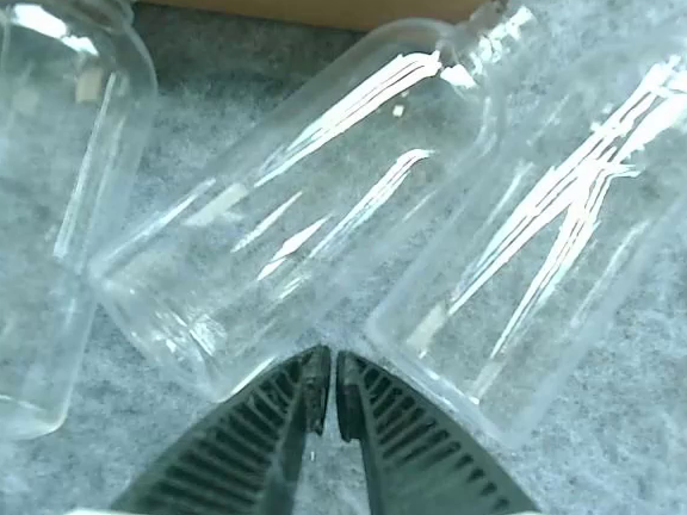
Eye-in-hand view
What's the distance from my viewpoint to the spot at [203, 97]?
a: 4.0cm
b: 7.8cm
c: 15.0cm
d: 2.1cm
c
Along the viewing direction, how far away is the spot at [73, 179]?
a: 14.6cm
b: 3.1cm
c: 6.7cm
d: 31.8cm
a
distance from camera to the spot at [251, 53]?
a: 89.7cm
b: 27.5cm
c: 15.2cm
d: 49.7cm
c
What's the 3D distance the spot at [494, 349] to the spot at [134, 240]?
a: 9.8cm
b: 5.1cm
a
